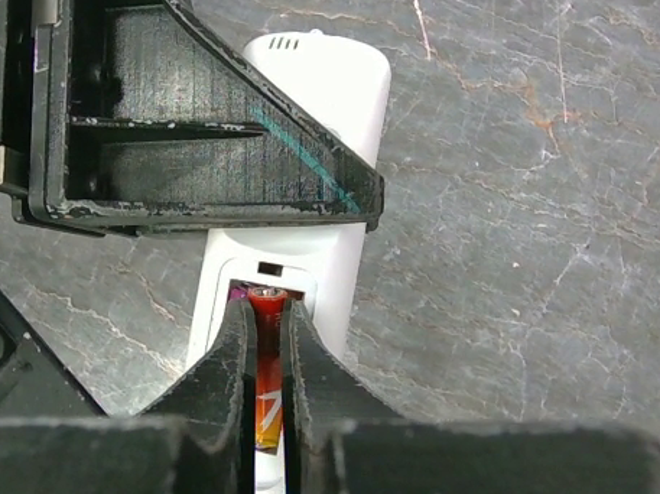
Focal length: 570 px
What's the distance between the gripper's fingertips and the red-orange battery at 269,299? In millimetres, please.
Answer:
6mm.
